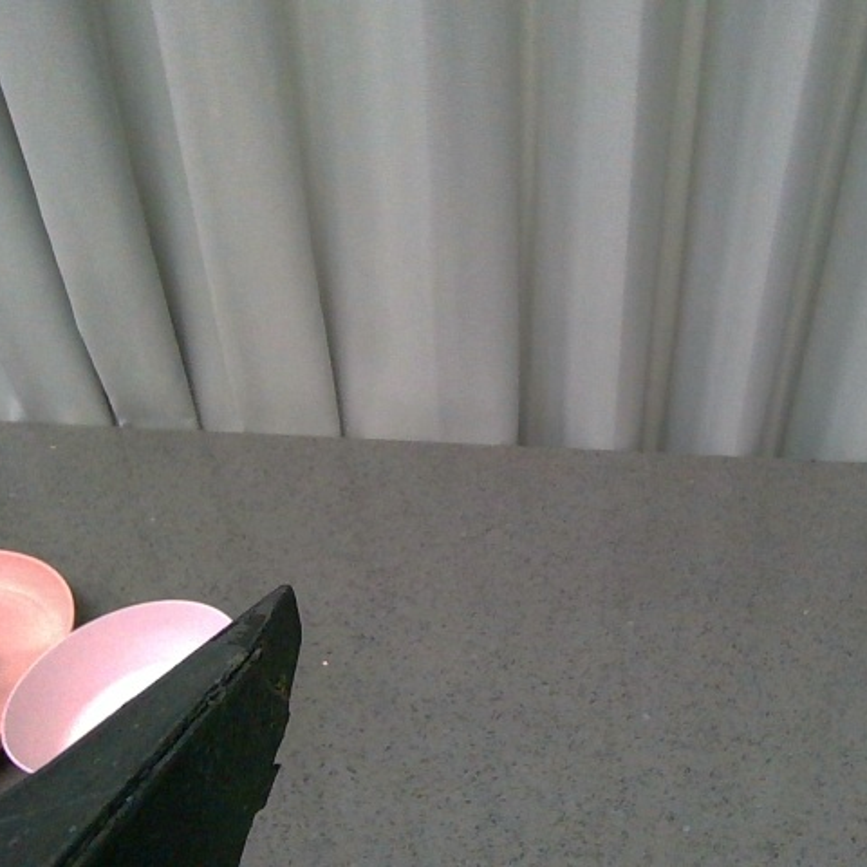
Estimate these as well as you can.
With depth held fixed, what translation aligns the gripper with the plate at 112,658?
a: 254 mm right and 257 mm up b: 254 mm right and 257 mm down c: 254 mm left and 257 mm up d: 254 mm left and 257 mm down
d
Guess how far the plate at 112,658 is from the lens.
a: 219 mm b: 428 mm
b
